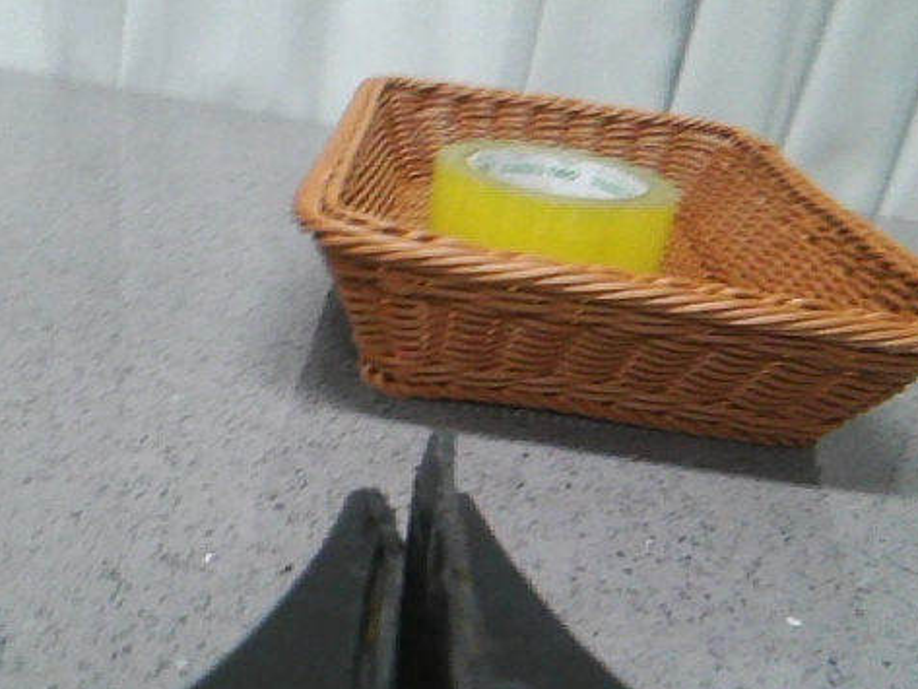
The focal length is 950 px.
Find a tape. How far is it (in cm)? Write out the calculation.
Pixel: (554, 206)
Endpoints: (433, 180), (672, 224)
Span in pixels = sqrt((672 - 433)^2 + (224 - 180)^2) = 243 px
Real span ≈ 10.5 cm
Distance from the camera = focal length * real span / span in pixels = 950 * 10.5 / 243 = 41.0 cm
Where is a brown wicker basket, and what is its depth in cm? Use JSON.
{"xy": [631, 336], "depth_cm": 31.3}
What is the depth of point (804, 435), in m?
0.351
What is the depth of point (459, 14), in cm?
72.9
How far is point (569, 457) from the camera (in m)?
0.328
